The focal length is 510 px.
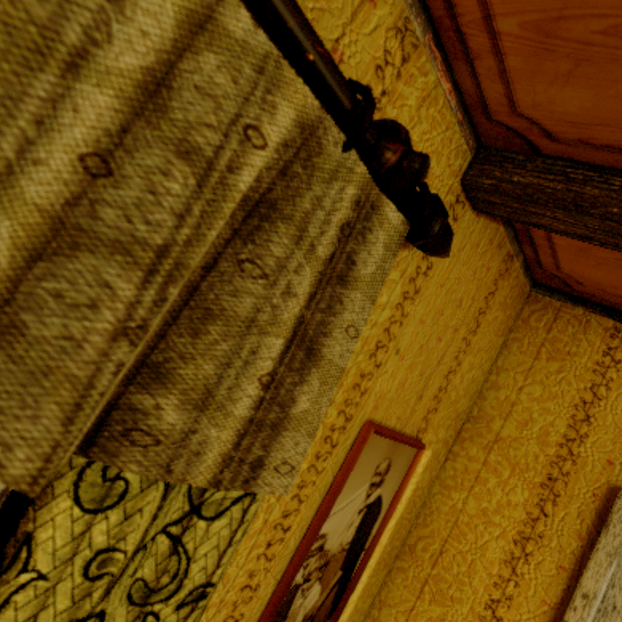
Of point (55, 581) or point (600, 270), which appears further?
point (600, 270)

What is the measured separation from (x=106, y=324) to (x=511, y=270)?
1.52 metres

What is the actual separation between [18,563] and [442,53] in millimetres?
1072

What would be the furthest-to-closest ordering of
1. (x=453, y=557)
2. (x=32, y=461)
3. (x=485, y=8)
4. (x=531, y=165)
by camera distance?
1. (x=453, y=557)
2. (x=531, y=165)
3. (x=485, y=8)
4. (x=32, y=461)

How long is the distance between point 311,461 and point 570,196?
84 cm

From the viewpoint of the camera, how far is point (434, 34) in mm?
955

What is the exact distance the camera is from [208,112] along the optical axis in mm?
497

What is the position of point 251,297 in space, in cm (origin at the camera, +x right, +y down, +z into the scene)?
(-7, -2, 64)

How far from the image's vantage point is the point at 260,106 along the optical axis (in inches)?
21.1

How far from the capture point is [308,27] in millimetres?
576

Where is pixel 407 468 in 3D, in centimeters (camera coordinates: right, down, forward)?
(32, 50, 163)

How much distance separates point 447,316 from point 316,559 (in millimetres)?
747

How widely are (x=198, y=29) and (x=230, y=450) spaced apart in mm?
498

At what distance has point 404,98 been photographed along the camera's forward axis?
3.16 ft

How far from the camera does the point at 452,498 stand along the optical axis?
72.5 inches

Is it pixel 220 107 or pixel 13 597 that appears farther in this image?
pixel 13 597

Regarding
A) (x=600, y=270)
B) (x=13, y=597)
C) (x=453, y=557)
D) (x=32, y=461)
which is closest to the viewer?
(x=32, y=461)

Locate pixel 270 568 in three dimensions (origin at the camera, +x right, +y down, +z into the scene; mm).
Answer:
(-87, 602, 1252)

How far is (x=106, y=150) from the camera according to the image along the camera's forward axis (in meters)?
0.47

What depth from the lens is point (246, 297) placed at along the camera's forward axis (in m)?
0.64

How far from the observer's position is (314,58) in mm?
599

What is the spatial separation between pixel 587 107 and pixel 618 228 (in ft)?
0.91

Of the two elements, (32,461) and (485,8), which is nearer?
(32,461)
